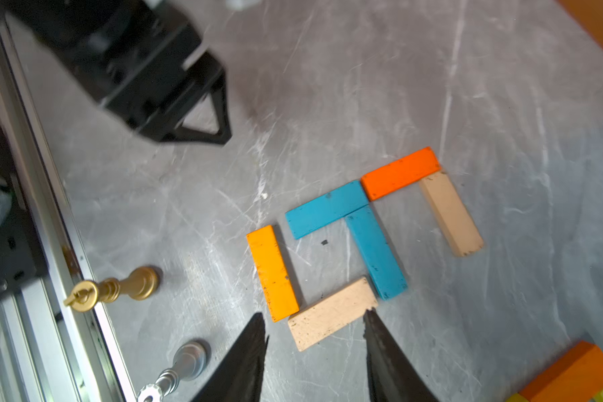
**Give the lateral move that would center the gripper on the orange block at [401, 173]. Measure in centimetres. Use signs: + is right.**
+9.7

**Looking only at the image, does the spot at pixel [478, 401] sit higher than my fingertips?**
no

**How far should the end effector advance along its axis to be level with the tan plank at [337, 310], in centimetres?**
9.4

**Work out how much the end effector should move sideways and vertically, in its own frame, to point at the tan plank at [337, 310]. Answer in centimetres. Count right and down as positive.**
[+2.0, +11.0]

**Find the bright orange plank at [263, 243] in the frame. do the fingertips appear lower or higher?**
lower

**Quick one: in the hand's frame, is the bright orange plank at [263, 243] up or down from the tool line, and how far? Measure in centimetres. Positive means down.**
+6.1

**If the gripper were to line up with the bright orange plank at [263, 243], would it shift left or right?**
left

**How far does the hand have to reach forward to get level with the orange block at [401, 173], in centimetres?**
18.1

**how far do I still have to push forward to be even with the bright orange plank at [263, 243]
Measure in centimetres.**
13.1

